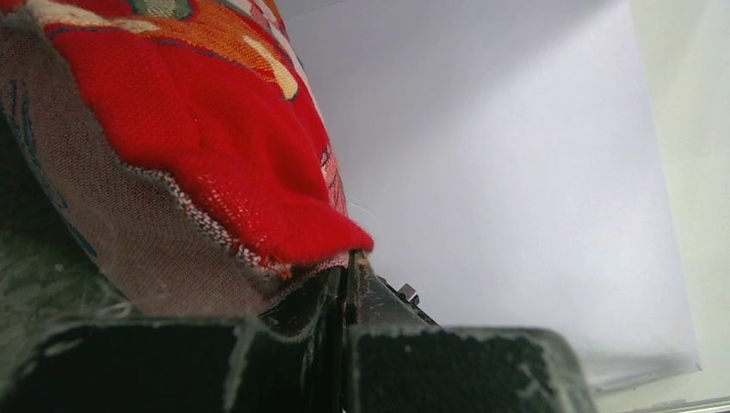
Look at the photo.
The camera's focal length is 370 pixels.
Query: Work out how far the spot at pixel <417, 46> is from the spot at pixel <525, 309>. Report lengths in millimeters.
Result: 628
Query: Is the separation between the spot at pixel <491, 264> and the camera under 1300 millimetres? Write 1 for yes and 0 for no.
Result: 1
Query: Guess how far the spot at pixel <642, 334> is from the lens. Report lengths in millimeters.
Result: 830
